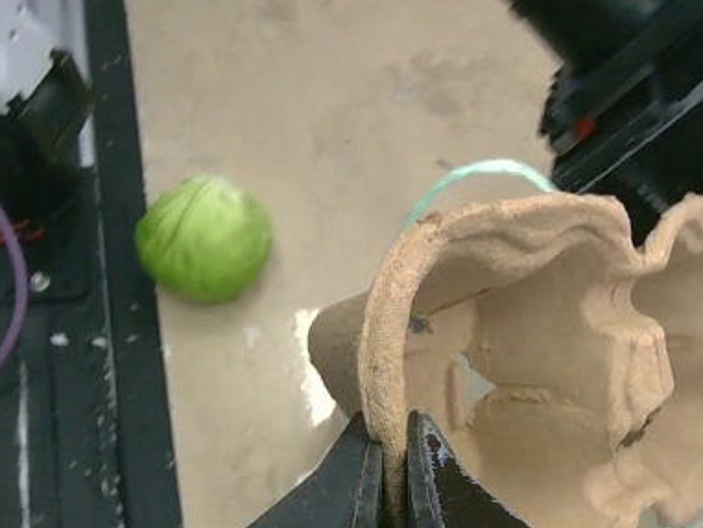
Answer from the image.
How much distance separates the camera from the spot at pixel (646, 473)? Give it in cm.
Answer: About 19.4 centimetres.
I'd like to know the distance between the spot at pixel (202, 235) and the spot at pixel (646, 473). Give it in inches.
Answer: About 16.1 inches.
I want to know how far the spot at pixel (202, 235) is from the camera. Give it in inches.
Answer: About 21.5 inches.
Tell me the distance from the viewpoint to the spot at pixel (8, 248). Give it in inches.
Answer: About 22.7 inches.
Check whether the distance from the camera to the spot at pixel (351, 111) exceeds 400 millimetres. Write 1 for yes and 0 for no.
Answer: 1
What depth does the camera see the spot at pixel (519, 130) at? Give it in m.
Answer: About 0.762 metres.
